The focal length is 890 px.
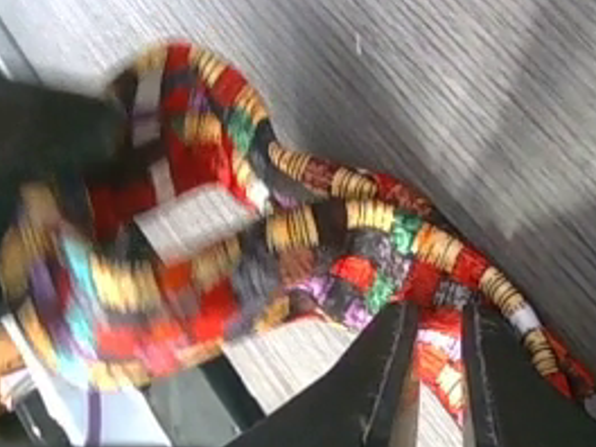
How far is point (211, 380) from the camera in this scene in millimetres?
323

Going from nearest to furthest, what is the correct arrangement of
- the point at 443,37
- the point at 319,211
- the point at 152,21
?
the point at 443,37 → the point at 319,211 → the point at 152,21

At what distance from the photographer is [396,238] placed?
149mm

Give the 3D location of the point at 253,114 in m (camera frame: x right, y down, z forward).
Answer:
(-0.007, -0.019, 0.161)

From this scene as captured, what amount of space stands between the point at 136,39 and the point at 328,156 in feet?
0.319

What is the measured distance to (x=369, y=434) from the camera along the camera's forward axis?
0.092 metres

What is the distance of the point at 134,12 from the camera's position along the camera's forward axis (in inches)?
9.69

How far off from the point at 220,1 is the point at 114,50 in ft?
0.291

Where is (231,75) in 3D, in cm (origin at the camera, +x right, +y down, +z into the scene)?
(-1.2, -2.6, 16.2)

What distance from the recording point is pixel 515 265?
13.7 cm

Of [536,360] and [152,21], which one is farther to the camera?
[152,21]

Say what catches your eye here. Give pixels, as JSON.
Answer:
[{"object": "tie", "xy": [181, 249]}]

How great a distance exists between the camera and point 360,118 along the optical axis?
162 mm

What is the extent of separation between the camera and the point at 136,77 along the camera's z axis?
0.540 ft

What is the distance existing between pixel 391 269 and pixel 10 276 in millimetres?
64

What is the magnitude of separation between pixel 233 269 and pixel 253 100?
32 mm

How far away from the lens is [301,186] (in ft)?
0.514

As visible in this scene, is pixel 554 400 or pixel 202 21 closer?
pixel 554 400
